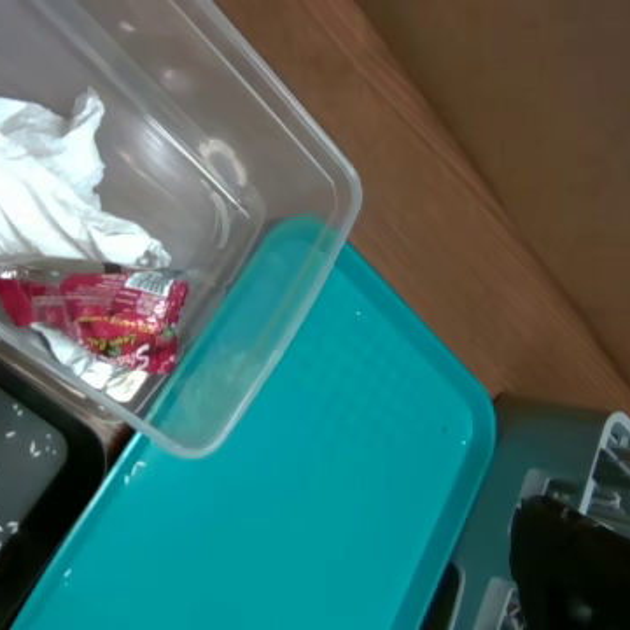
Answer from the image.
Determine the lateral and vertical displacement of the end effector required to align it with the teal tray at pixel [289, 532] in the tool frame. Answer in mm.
Right: 33 mm / down: 251 mm.
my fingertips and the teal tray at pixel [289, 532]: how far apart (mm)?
344 mm.
